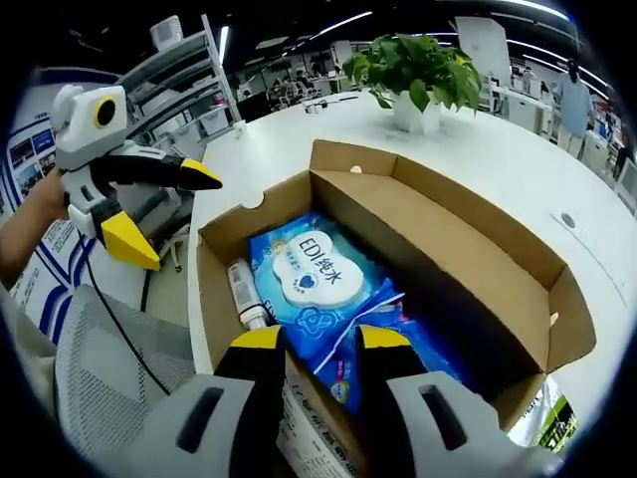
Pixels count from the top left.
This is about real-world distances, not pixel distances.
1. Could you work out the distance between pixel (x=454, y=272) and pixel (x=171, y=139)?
Around 95.0 inches.
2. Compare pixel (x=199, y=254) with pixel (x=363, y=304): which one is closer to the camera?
Pixel (x=363, y=304) is nearer the lens.
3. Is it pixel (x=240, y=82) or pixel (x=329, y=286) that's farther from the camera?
Looks like pixel (x=240, y=82).
